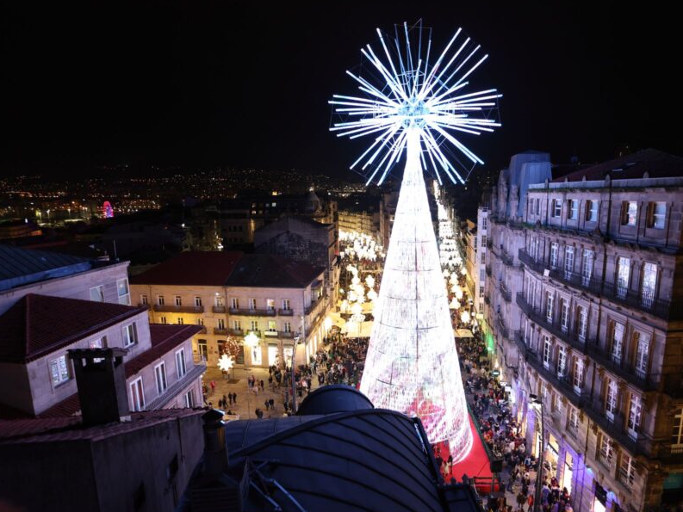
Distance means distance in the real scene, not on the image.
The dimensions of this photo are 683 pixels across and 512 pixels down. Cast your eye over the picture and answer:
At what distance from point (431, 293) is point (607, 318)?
8.92 metres

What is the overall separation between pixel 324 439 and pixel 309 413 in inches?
195

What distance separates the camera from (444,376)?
22964 millimetres

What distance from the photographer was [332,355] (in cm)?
4196

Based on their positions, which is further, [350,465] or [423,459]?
[423,459]

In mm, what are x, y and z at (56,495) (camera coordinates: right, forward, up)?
(-3339, 5446, -2817)

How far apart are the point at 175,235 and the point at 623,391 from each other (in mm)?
68926

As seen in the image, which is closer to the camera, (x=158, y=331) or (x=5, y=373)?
(x=5, y=373)

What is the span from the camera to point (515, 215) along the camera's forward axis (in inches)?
1455

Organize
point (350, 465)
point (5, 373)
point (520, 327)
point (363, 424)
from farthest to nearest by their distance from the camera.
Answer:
1. point (520, 327)
2. point (5, 373)
3. point (363, 424)
4. point (350, 465)

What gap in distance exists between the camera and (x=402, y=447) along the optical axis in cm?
1414

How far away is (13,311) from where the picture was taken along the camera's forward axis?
62.6 feet

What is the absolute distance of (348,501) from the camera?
10.1 m

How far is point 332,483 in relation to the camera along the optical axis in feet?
34.4

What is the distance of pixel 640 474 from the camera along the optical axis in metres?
19.2

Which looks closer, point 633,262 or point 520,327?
point 633,262

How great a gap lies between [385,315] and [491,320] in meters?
24.9

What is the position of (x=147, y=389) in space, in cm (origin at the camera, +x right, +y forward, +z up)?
(-966, 2303, -670)

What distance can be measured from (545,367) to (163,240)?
6257cm

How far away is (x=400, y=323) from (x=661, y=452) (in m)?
12.6

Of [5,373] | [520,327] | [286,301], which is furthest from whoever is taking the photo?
[286,301]

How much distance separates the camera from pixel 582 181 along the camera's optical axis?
79.1 feet

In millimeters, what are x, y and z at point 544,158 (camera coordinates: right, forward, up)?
(16165, 34979, 7719)
